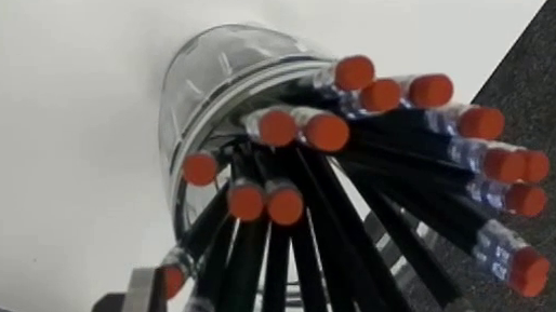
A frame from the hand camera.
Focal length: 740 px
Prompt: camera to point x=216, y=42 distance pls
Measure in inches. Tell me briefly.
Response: 11.5 inches, roughly.

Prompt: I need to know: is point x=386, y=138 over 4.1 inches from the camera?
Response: Yes.

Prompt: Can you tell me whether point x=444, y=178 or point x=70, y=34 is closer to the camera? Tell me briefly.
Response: That would be point x=444, y=178.

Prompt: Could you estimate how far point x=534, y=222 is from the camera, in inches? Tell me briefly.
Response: That's 50.7 inches.

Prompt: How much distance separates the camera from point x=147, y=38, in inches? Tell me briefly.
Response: Estimated at 12.7 inches.

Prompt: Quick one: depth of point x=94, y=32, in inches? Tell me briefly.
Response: It's roughly 12.5 inches from the lens.

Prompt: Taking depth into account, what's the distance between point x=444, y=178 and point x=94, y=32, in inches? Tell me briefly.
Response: Roughly 7.5 inches.

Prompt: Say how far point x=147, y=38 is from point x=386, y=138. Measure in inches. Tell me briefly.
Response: Straight line: 6.6 inches.

